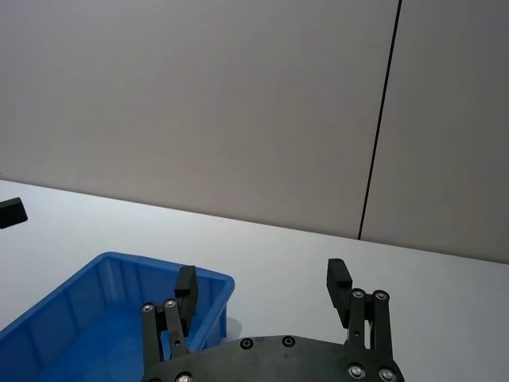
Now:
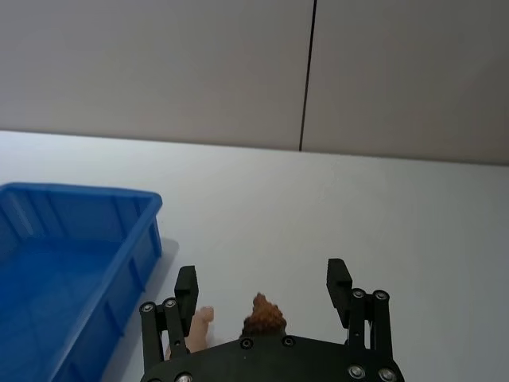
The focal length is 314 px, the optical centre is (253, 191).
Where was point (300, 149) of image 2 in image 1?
[359, 237]
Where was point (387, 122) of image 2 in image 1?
[451, 219]
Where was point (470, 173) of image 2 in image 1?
out of view
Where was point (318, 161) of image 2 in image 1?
[378, 252]
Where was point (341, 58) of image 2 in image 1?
[404, 158]
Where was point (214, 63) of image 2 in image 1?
[284, 155]
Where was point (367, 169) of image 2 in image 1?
[430, 266]
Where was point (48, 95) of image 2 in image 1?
[138, 171]
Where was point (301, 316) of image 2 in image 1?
out of view
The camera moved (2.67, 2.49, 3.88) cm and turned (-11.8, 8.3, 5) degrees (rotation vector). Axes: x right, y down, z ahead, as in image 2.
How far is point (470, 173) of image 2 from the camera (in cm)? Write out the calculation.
Match in image 1: out of view, so can't triangulate
Estimated depth ≈ 49.7 cm
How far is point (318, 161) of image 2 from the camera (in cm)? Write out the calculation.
Match in image 1: (378, 252)
Lens distortion: small
Corrected for the turn = (378, 252) rotated by (11.8, -8.3, -5) degrees = (328, 177)
Disparity in y = 177 - 161 = 16 px
Pixels from centre = 177 - 191 = -14 px
Depth = (focal length * move down - pixels from centre * move ahead) / disparity = (314 * 2.49 - (-14) * 3.88) / 16 = (781.86 - (-54.32)) / 16 = 836.18 / 16 = 52.3 cm
